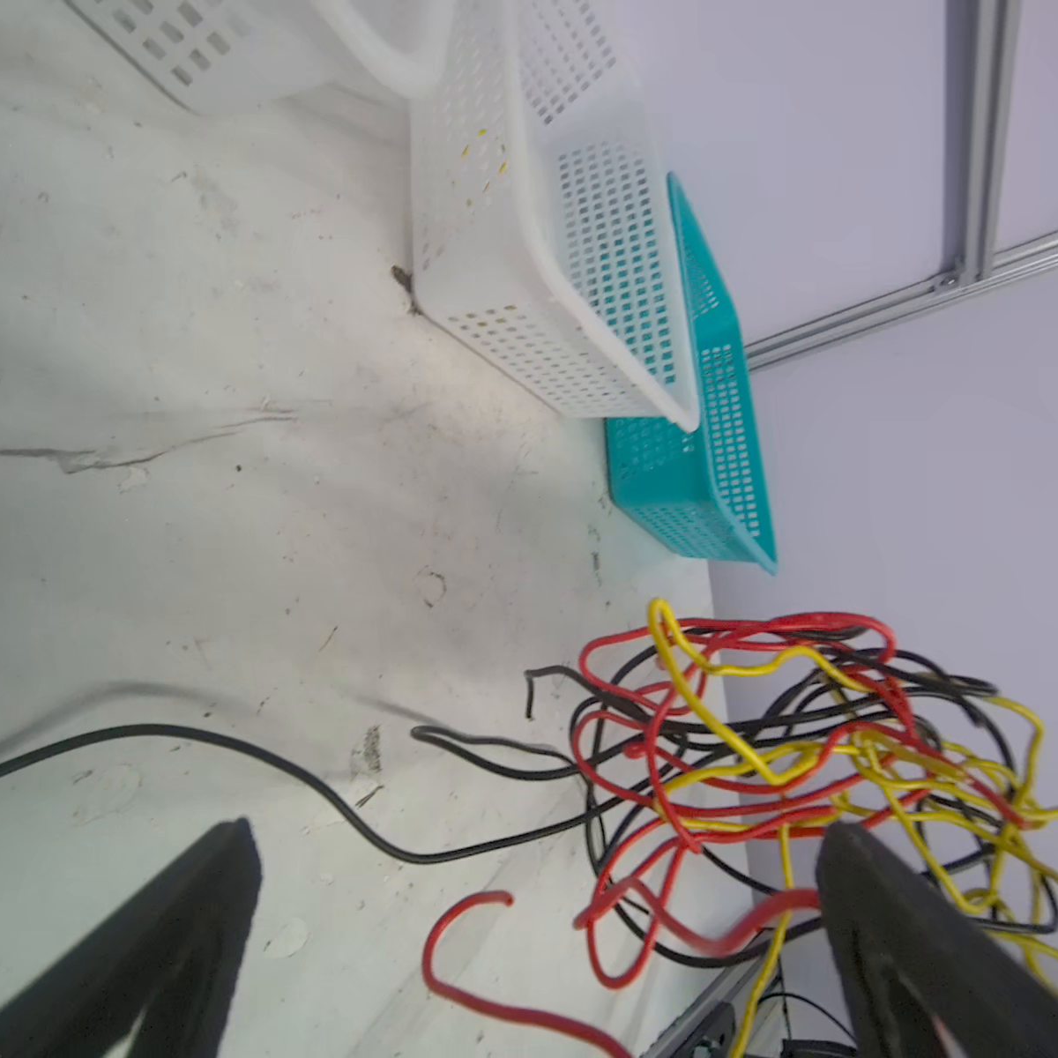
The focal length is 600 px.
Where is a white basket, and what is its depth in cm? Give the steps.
Location: (227, 56)
Edges: (127, 57), (443, 57)
Apparent span = 443 − 127 = 316 px
Actual span ≈ 12.1 cm
Depth = focal length × actual span ÷ apparent span = 600 × 12.1 ÷ 316 = 23.0 cm
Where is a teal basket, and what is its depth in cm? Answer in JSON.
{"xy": [686, 479], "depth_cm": 50.4}
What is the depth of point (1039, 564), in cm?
68.3
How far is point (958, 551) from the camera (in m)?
0.728
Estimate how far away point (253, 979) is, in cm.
20.4
